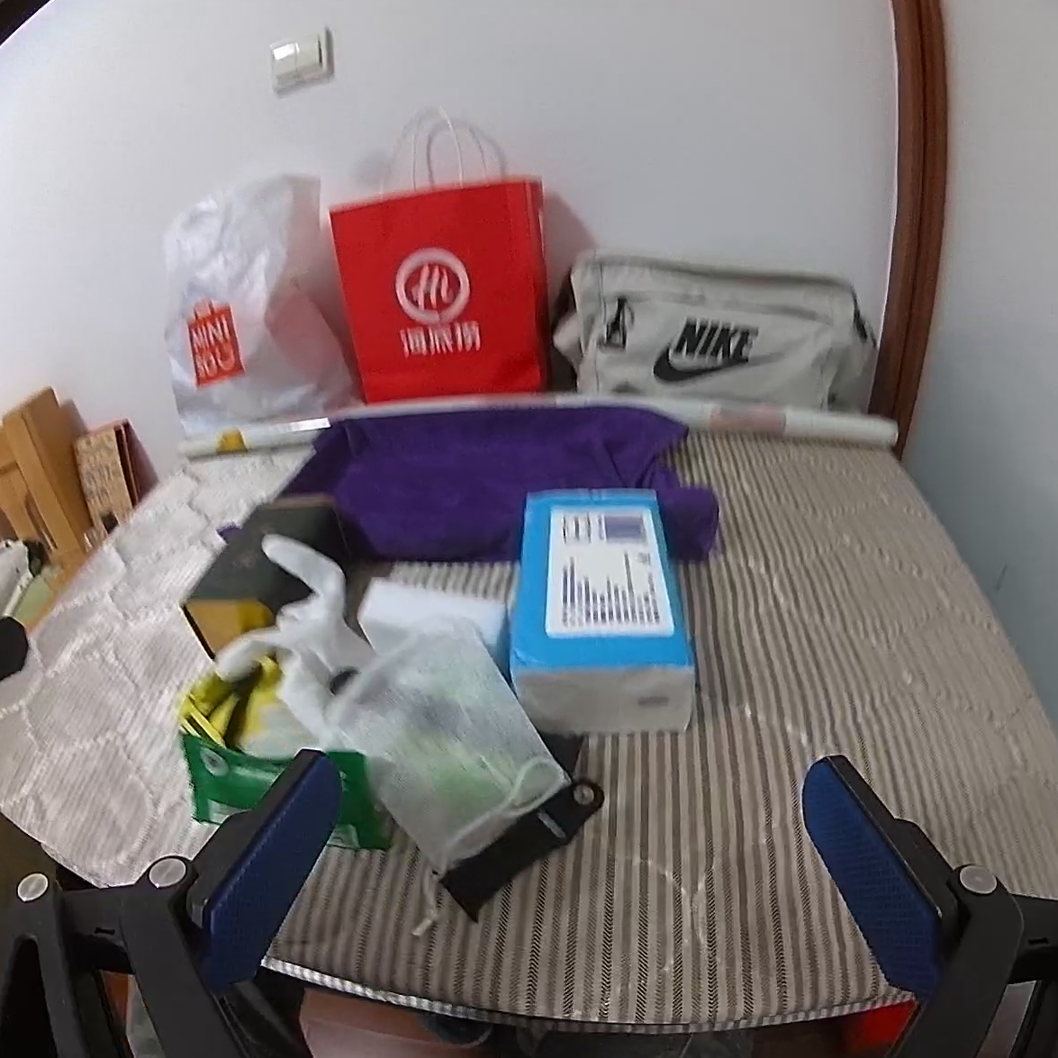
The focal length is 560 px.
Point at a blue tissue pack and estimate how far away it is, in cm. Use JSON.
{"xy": [602, 659], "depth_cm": 26.2}
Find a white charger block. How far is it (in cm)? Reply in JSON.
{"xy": [392, 610], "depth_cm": 29.1}
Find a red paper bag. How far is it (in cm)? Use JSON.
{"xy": [442, 273], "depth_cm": 52.8}
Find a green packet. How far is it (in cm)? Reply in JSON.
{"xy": [227, 781], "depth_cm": 24.8}
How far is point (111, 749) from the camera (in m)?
0.278
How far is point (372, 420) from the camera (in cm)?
55.1
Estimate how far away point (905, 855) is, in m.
0.069
